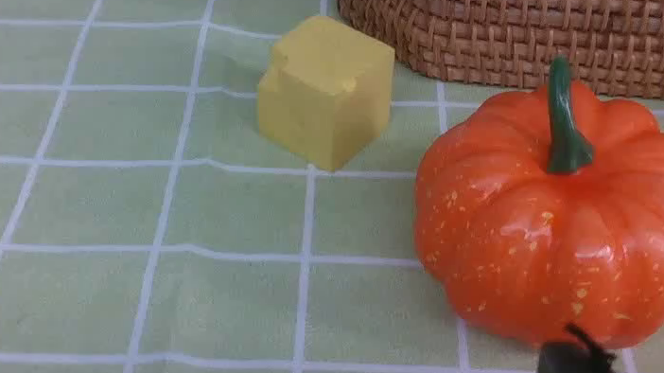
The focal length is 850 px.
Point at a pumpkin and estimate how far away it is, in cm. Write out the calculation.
Pixel: (567, 222)
Opposite edges: (478, 108), (654, 333)
Span in pixels = √((654 - 478)² + (333 - 108)²) = 286 px
Physical span ≈ 8.0 cm
Distance from the camera = focal length × physical span / span in pixels = 850 × 8.0 / 286 = 23.8 cm
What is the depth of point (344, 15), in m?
0.368
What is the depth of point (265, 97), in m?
0.300
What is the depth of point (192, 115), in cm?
31.9
